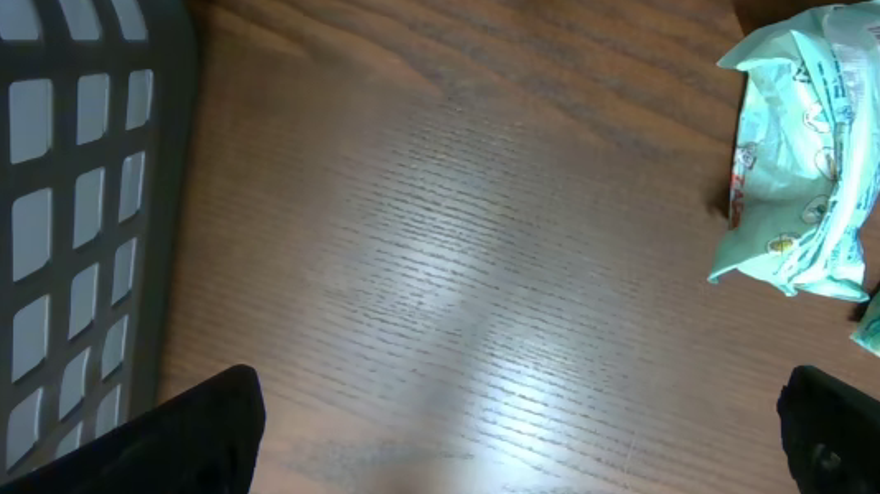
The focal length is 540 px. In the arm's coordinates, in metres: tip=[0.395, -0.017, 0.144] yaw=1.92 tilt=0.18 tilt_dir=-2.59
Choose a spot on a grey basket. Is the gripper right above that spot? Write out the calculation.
Grey basket: pixel (91, 43)
Spot straight below the gripper: (529, 190)
Error right in the picture: about -0.132 m
Error up in the picture: about 0.062 m
Picture right, in the arm's axes = (cos(yaw), sin(yaw)) = (cos(1.92), sin(1.92)) = (-0.342, 0.940)
Picture up, in the arm's axes = (-sin(yaw), cos(yaw)) = (-0.940, -0.342)
Move = error right * picture right + error up * picture up = -0.132 * (-0.342, 0.940) + 0.062 * (-0.940, -0.342) = (-0.013, -0.145) m
New position = tip + move = (0.395, -0.017) + (-0.013, -0.145) = (0.382, -0.162) m
Distance to move = sqrt((-0.013)^2 + (-0.145)^2) = 0.146 m
Lined up (within 0.02 m)? 0.146 >= 0.02, so no
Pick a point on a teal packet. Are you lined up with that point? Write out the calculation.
Teal packet: pixel (828, 61)
Spot straight below the gripper: (529, 190)
Error right in the picture: about 0.102 m
Error up in the picture: about 0.058 m
Picture right, in the arm's axes = (cos(yaw), sin(yaw)) = (cos(1.92), sin(1.92)) = (-0.342, 0.940)
Picture up, in the arm's axes = (-sin(yaw), cos(yaw)) = (-0.940, -0.342)
Move = error right * picture right + error up * picture up = 0.102 * (-0.342, 0.940) + 0.058 * (-0.940, -0.342) = (-0.089, 0.076) m
New position = tip + move = (0.395, -0.017) + (-0.089, 0.076) = (0.306, 0.059) m
Distance to move = sqrt((-0.089)^2 + 0.076^2) = 0.117 m
Lined up (within 0.02 m)? 0.117 >= 0.02, so no
